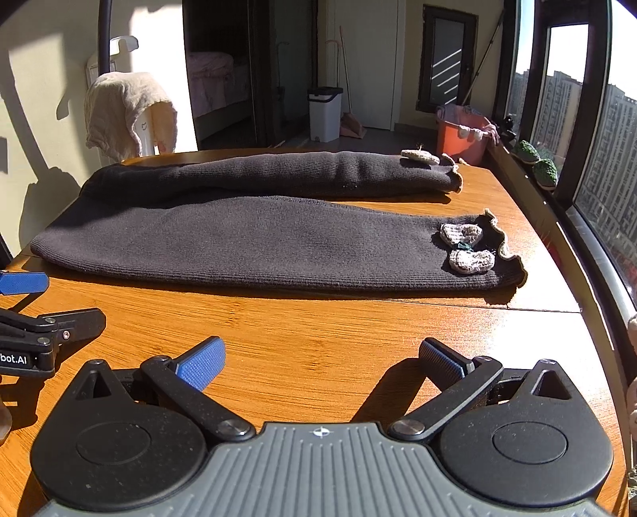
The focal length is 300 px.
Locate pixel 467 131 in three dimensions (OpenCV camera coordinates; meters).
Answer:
(0.923, -0.885, 1.575)

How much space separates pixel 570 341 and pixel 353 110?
2.496m

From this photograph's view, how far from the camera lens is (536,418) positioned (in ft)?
0.164

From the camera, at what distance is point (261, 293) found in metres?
0.191

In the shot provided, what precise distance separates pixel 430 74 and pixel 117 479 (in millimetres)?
2661

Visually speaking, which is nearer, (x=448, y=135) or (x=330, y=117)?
(x=448, y=135)

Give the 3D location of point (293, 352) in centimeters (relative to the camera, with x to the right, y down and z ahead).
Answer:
(-1.5, 4.5, 15.9)

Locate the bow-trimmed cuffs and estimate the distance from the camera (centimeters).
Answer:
(470, 251), 20.5 centimeters

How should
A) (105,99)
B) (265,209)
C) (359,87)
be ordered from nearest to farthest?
1. (265,209)
2. (105,99)
3. (359,87)

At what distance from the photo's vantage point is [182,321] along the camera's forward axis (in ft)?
0.564

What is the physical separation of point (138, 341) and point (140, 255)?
0.082 metres

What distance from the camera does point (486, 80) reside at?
1773 mm

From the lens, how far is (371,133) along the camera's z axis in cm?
219.3

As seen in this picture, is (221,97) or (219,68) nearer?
(219,68)

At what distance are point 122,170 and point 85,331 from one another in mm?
234

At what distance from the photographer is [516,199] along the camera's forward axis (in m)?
1.311

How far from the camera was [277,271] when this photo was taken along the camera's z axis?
195 millimetres

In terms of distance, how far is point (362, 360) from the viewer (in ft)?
0.508
